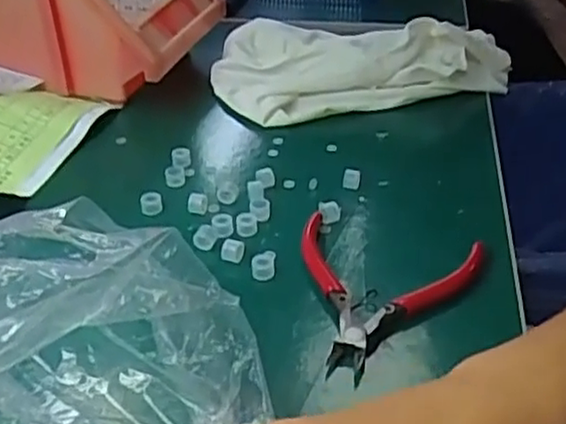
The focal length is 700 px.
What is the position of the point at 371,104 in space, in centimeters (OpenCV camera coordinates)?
(6.8, -8.3, 52.8)

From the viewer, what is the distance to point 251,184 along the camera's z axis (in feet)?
1.423

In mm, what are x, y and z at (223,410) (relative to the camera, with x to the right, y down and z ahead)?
(-24, 81, 292)

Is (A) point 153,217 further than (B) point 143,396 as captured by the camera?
Yes

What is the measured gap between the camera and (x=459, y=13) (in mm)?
1264

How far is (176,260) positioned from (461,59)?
34.4cm

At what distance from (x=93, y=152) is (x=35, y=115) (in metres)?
0.048

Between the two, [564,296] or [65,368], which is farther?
[564,296]

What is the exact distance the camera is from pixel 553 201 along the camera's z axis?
3.137ft

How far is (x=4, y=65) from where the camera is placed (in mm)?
546

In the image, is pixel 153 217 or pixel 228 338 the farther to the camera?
pixel 153 217

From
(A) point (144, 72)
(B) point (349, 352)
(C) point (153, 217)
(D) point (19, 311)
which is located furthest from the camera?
(A) point (144, 72)

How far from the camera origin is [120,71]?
1.709 ft

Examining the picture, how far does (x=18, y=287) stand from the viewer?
26.1 centimetres

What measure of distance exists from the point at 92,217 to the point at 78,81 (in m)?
0.307

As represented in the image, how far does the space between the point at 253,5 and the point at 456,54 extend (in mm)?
289

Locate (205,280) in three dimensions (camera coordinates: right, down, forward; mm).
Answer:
(-31, 28, 288)

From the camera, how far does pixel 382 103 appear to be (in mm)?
530

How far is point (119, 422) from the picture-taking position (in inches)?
11.40

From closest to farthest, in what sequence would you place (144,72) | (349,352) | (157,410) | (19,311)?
(19,311) → (157,410) → (349,352) → (144,72)

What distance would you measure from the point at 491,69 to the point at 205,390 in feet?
1.236

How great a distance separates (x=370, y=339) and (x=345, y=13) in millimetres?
473

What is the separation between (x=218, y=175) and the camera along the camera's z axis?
44.6 cm
